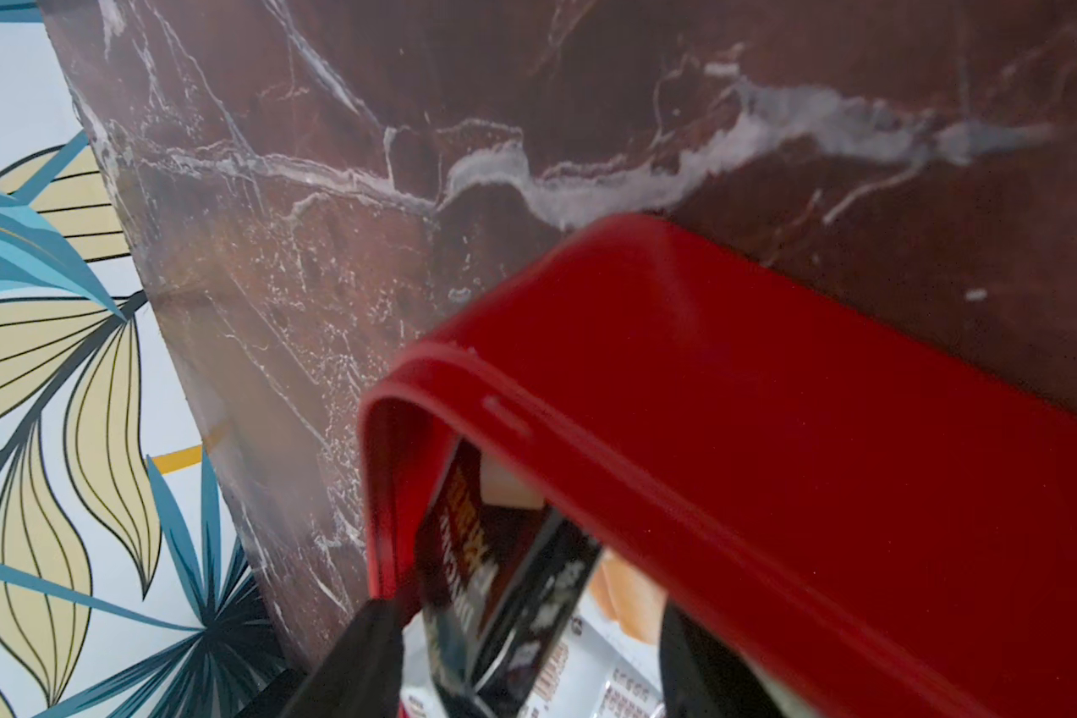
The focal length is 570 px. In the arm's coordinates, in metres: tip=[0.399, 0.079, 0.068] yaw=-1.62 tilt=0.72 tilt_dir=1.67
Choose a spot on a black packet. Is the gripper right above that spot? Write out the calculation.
Black packet: at (502, 594)
Going straight down, the gripper lands at: (530, 627)
Gap right in the image ≈ -0.006 m
Gap up in the image ≈ 0.004 m
Image right, in the arm's axes = (cos(yaw), sin(yaw)) = (cos(-1.62), sin(-1.62)) = (-0.049, -0.999)
Image up, in the arm's axes = (-sin(yaw), cos(yaw)) = (0.999, -0.049)
Move = gap right × image right + gap up × image up = -0.006 × (-0.049, -0.999) + 0.004 × (0.999, -0.049) = (0.004, 0.006) m
Target = tip + move = (0.399, 0.079) + (0.004, 0.006) = (0.403, 0.085) m
Distance to move = √(0.004² + 0.006²) = 0.007 m
Lined up (within 0.02 m)? 0.007 < 0.02, so yes
